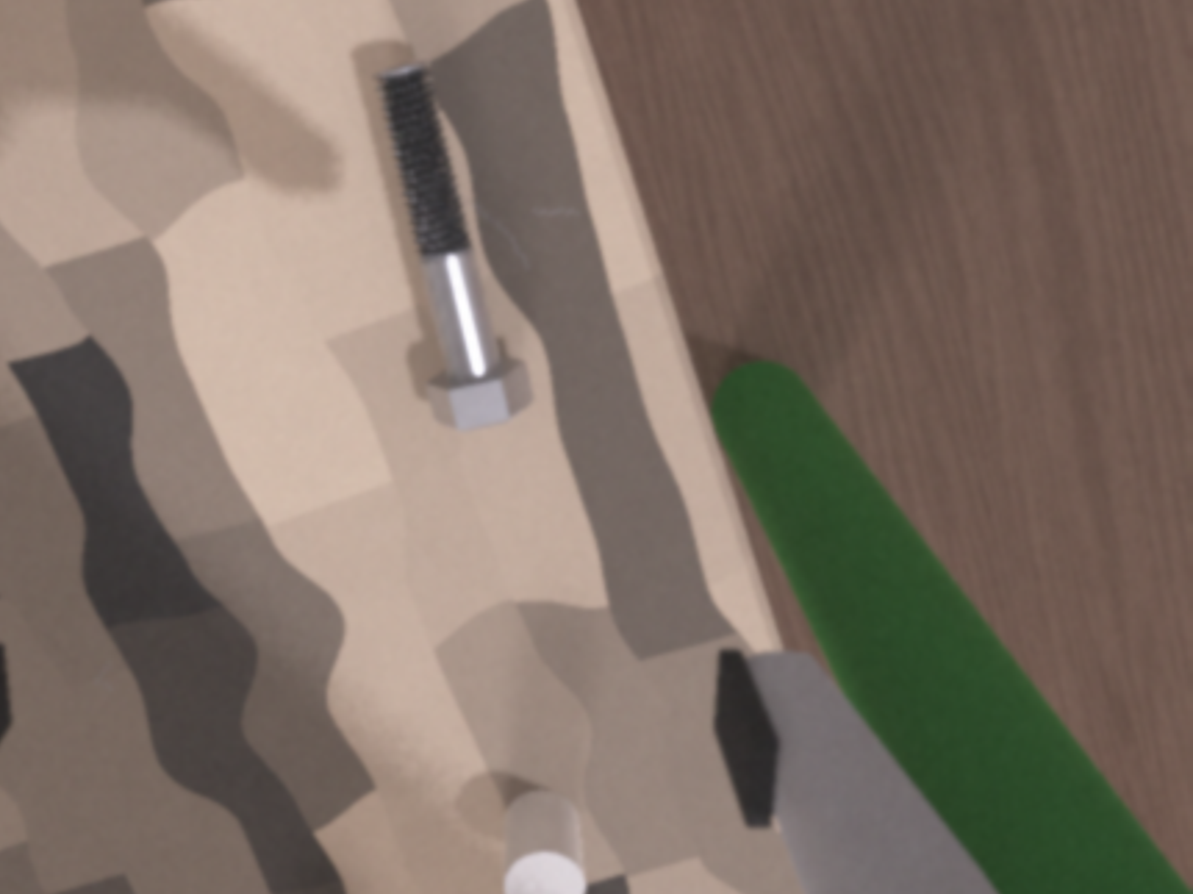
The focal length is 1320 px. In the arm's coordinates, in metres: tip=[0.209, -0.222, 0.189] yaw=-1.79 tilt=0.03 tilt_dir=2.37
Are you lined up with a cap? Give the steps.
Cap: pixel (542, 856)
Spot straight below the gripper: (427, 350)
Offset right in the picture ≈ 0.022 m
Offset up in the picture ≈ -0.091 m
Picture right, in the arm's axes = (cos(yaw), sin(yaw)) = (cos(-1.79), sin(-1.79)) = (-0.217, -0.976)
Picture up, in the arm's axes = (-sin(yaw), cos(yaw)) = (0.976, -0.217)
Move = offset right × picture right + offset up × picture up = 0.022 × (-0.217, -0.976) + (-0.091) × (0.976, -0.217) = (-0.094, -0.002) m
Goal = tip + move = (0.209, -0.222) + (-0.094, -0.002) = (0.115, -0.224) m
Distance to move = √((-0.094)² + (-0.002)²) = 0.094 m
Lined up (within 0.02 m)? 0.094 ≥ 0.02, so no
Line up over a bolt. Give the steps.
Bolt: pixel (448, 265)
Spot straight below the gripper: (427, 350)
Offset right in the picture ≈ 0.004 m
Offset up in the picture ≈ 0.018 m
Picture right, in the arm's axes = (cos(yaw), sin(yaw)) = (cos(-1.79), sin(-1.79)) = (-0.217, -0.976)
Picture up, in the arm's axes = (-sin(yaw), cos(yaw)) = (0.976, -0.217)
Move = offset right × picture right + offset up × picture up = 0.004 × (-0.217, -0.976) + 0.018 × (0.976, -0.217) = (0.017, -0.008) m
Goal = tip + move = (0.209, -0.222) + (0.017, -0.008) = (0.226, -0.230) m
Distance to move = √(0.017² + (-0.008)²) = 0.019 m
Lined up before the move (within 0.02 m)? 0.019 < 0.02, so yes
